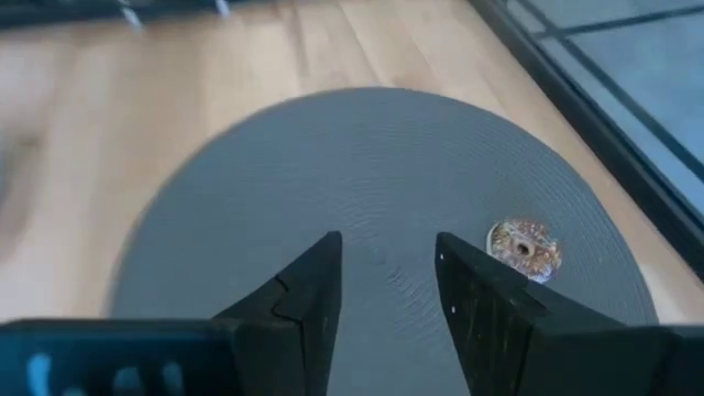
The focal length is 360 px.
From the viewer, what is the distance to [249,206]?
28.1cm

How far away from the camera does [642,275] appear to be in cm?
25.3

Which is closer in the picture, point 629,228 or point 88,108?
point 629,228

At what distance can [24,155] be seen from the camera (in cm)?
30.8

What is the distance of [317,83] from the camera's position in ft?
1.19

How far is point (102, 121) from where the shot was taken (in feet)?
1.09

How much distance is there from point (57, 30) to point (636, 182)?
0.61 m

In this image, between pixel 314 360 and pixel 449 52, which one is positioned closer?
pixel 314 360

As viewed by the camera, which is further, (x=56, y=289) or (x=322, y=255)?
(x=56, y=289)

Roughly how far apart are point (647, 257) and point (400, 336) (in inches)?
7.69

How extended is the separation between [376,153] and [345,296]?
0.422 ft

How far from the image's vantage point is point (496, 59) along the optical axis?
39.0cm

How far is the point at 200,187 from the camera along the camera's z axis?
0.29 metres

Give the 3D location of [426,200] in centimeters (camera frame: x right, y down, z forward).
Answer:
(6.0, 0.2, 28.5)

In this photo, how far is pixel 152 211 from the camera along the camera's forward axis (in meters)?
0.28

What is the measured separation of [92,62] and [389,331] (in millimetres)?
408

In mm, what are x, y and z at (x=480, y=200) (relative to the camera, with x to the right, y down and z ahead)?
(103, 2, 286)

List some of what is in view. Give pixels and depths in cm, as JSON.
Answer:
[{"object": "small donut", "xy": [526, 235], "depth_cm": 26.3}]
